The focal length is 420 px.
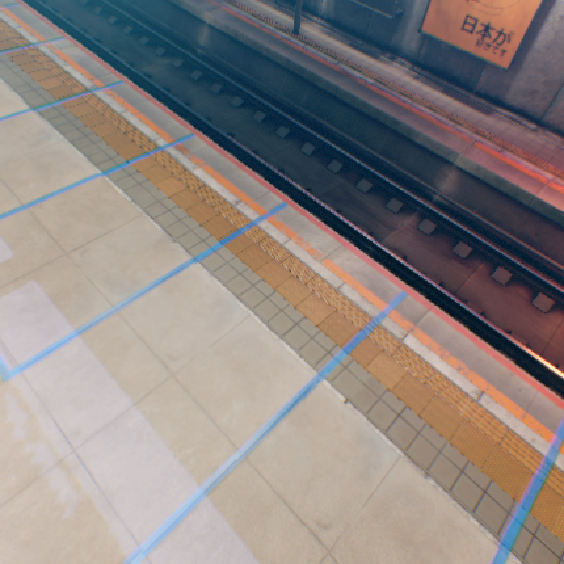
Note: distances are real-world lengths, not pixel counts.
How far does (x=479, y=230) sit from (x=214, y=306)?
24.3ft

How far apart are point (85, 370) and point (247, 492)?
2828mm

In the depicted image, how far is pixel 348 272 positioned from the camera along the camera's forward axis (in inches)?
302

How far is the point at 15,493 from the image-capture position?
16.9 ft

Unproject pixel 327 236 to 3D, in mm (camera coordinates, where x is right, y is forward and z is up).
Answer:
(893, 8161, 908)

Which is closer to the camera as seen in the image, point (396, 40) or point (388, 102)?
point (388, 102)

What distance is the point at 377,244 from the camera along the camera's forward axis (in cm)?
934

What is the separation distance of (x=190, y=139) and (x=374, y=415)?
717cm

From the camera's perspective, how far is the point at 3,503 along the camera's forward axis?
5095 millimetres

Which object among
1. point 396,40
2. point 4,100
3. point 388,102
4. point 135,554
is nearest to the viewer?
point 135,554

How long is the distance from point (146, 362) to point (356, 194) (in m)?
6.97

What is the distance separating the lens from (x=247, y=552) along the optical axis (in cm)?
501

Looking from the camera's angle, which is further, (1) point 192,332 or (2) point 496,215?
(2) point 496,215

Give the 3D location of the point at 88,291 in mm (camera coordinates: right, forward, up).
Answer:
(-3140, 6898, -139)

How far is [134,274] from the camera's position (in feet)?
23.5

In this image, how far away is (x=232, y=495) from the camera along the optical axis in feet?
17.5

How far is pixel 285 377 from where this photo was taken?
6.32m

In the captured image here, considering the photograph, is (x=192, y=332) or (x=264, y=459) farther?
(x=192, y=332)

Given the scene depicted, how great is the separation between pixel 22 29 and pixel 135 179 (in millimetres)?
7732

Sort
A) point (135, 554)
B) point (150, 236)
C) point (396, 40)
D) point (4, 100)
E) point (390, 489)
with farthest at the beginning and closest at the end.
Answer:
point (396, 40), point (4, 100), point (150, 236), point (390, 489), point (135, 554)

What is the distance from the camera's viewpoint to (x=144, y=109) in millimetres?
10182

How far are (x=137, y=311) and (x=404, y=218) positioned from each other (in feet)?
22.6

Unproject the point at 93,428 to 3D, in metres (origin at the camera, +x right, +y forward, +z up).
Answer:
(-2.47, 5.67, -1.90)
